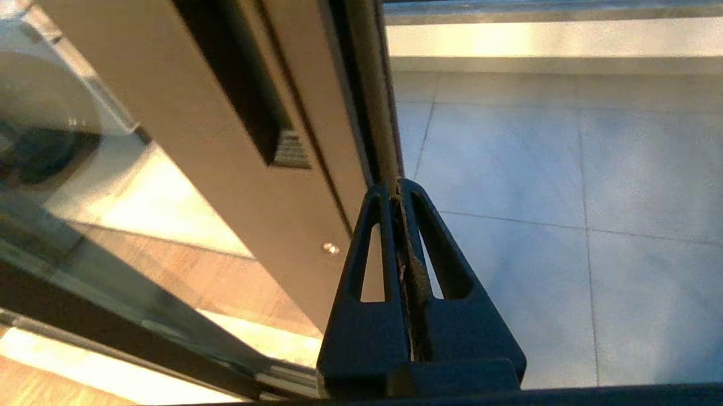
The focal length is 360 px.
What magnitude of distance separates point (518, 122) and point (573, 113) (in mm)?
198

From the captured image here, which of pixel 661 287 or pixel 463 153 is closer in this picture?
pixel 661 287

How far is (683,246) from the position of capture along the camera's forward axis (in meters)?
1.036

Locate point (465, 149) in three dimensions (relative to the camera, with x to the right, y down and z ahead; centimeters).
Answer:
(38.5, -20.9, 138.0)

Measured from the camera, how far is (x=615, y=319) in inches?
38.17

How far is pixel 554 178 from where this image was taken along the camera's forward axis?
123.5 centimetres

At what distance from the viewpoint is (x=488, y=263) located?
3.676 feet

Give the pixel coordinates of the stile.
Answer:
[238, 170]

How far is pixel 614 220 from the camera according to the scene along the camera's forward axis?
1.117 meters

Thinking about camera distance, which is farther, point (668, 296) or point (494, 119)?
point (494, 119)

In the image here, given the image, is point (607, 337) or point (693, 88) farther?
point (693, 88)

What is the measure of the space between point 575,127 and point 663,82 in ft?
1.308

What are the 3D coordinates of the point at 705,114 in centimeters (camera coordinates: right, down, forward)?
(118.2, -31.0, 125.2)

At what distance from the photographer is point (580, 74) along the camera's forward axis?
1469 mm

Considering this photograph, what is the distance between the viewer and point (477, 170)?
1.317 metres

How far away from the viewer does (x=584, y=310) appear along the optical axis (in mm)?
994

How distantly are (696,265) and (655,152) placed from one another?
408mm

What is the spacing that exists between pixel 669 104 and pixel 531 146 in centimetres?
51.2
